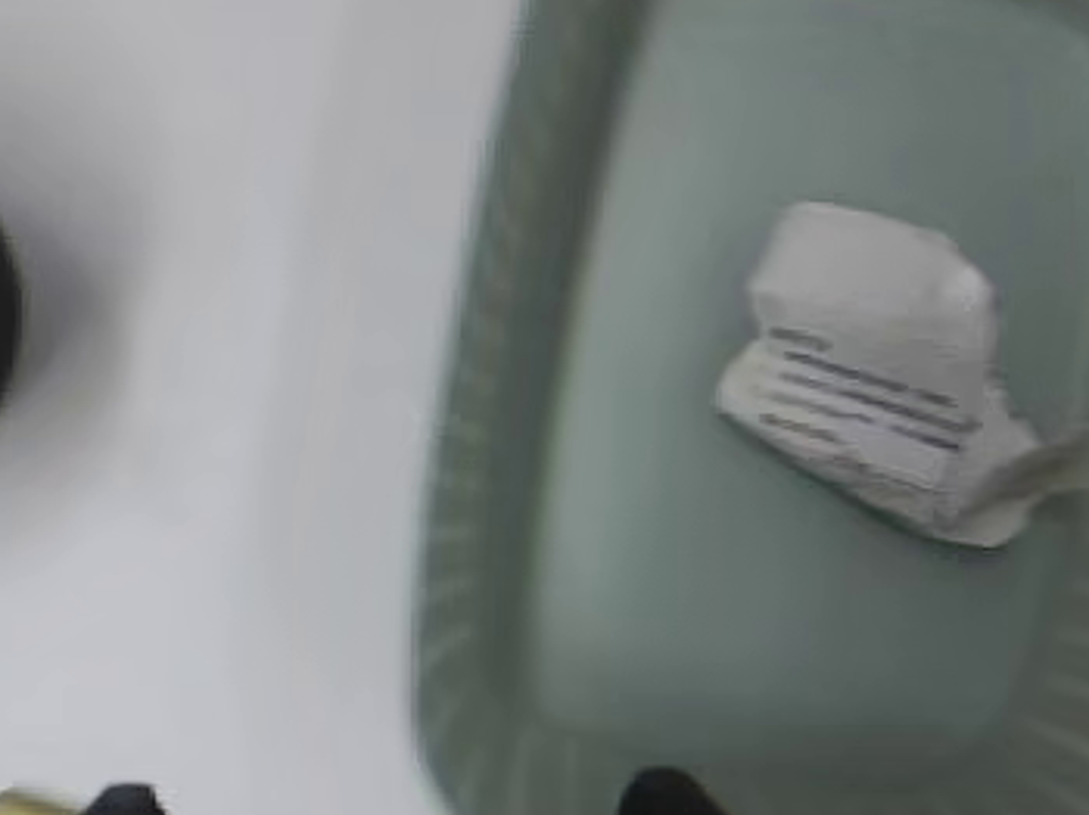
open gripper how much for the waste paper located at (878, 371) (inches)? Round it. Roughly 2 in.
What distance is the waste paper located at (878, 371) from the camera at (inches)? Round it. It's 12 in away.
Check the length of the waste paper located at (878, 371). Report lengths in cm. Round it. It comes to about 7 cm.
